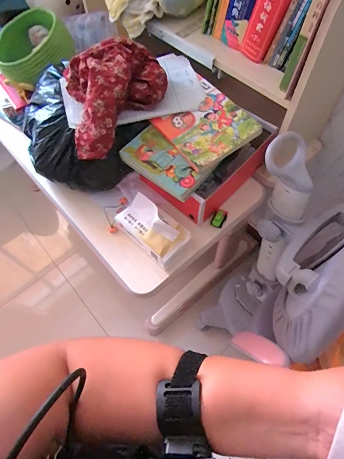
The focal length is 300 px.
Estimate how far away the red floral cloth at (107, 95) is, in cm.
63.3
